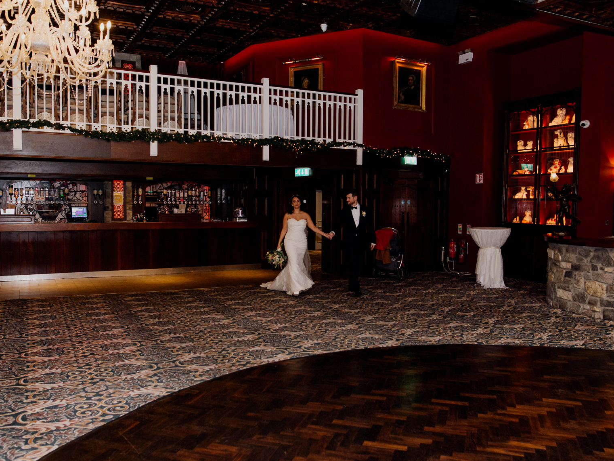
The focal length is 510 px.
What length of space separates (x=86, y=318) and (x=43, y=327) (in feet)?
1.89

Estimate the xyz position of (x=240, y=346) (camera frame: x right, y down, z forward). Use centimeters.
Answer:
(-69, 122, 537)

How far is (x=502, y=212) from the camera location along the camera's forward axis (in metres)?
11.0

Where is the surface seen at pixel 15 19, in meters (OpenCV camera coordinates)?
(-3.34, -2.42, 5.91)

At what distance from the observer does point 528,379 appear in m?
4.44

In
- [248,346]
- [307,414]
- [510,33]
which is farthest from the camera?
[510,33]

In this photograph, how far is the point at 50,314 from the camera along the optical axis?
6.91 metres

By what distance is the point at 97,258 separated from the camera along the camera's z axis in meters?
10.7

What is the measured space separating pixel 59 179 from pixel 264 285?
5839 millimetres

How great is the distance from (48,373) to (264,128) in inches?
239

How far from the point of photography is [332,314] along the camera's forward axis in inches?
276

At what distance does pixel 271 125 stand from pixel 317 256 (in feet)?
21.0

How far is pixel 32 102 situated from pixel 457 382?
775cm

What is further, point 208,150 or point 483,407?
point 208,150

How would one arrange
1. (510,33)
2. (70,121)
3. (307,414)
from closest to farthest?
(307,414) < (70,121) < (510,33)

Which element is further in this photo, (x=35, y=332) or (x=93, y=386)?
(x=35, y=332)

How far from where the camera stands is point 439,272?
11487 mm

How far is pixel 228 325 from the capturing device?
249 inches

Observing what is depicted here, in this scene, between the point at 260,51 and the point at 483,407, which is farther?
the point at 260,51

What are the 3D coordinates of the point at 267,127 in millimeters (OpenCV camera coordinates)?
(-729, -1903, 9475)

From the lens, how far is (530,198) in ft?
34.6

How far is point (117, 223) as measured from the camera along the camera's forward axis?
34.8ft

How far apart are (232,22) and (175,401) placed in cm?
915
